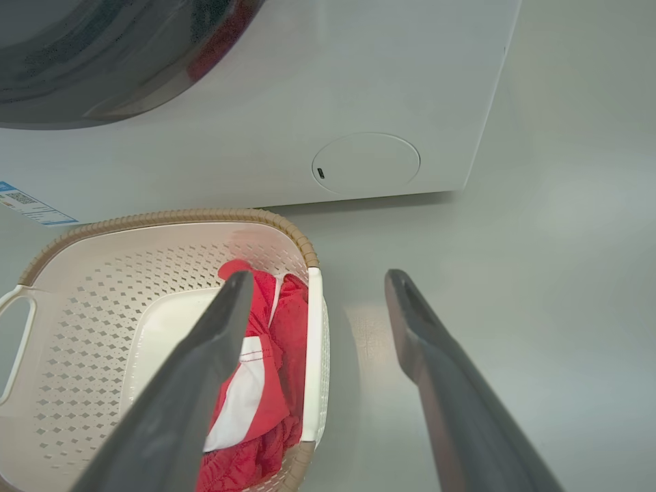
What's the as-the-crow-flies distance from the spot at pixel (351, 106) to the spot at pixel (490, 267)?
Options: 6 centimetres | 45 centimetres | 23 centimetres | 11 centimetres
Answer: 23 centimetres
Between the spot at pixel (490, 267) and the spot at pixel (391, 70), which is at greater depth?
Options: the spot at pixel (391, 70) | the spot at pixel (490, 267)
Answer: the spot at pixel (490, 267)
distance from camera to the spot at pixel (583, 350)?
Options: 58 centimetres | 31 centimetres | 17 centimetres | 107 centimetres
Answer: 31 centimetres
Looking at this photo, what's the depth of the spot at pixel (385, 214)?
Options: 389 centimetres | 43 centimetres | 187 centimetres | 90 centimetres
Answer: 43 centimetres
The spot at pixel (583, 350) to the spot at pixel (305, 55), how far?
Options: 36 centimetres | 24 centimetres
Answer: 36 centimetres
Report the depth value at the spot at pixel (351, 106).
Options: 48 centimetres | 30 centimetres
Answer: 30 centimetres
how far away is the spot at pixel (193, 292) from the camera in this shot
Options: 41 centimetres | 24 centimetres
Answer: 41 centimetres
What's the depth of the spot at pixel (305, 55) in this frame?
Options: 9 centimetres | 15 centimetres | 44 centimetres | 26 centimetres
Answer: 26 centimetres
